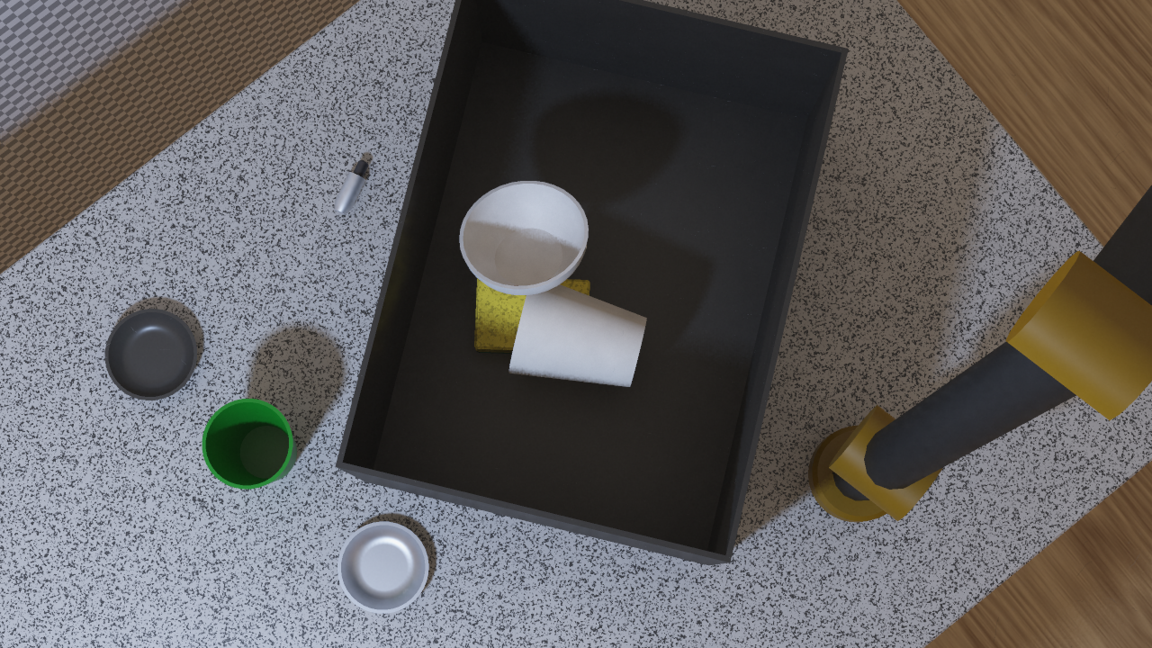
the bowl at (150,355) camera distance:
169 centimetres
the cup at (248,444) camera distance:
168 centimetres
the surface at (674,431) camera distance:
169 centimetres
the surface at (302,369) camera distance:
169 centimetres
